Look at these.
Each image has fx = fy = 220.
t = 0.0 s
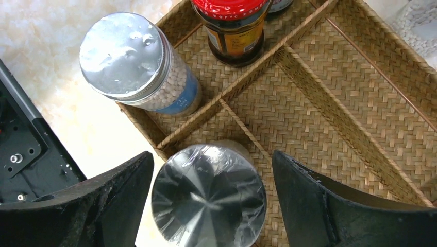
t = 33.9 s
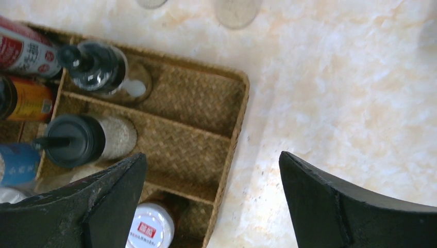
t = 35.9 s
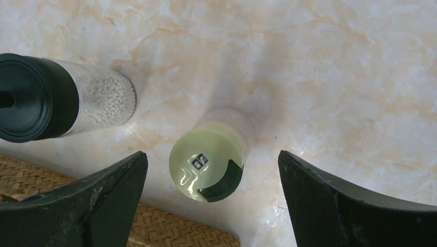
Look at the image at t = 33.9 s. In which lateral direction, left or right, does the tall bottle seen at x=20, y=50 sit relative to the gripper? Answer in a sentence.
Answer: To reach the tall bottle seen at x=20, y=50, the hand has to go left.
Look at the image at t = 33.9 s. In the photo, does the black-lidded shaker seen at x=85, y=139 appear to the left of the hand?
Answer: yes
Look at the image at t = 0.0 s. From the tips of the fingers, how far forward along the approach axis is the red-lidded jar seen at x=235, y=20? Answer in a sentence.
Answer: Along the gripper's pointing direction, the red-lidded jar seen at x=235, y=20 lies ahead of the fingertips by 8.0 cm.
